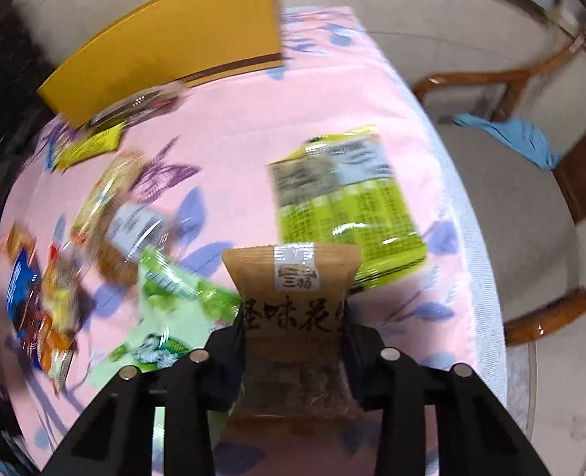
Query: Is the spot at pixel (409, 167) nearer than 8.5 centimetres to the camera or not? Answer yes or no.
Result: no
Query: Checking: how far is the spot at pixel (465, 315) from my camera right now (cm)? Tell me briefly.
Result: The spot at pixel (465, 315) sits about 11.6 centimetres away.
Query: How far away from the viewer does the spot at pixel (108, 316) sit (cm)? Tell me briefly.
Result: I'd say 14.6 centimetres.
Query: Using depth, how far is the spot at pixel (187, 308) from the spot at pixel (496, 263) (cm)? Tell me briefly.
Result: Close to 49.7 centimetres.
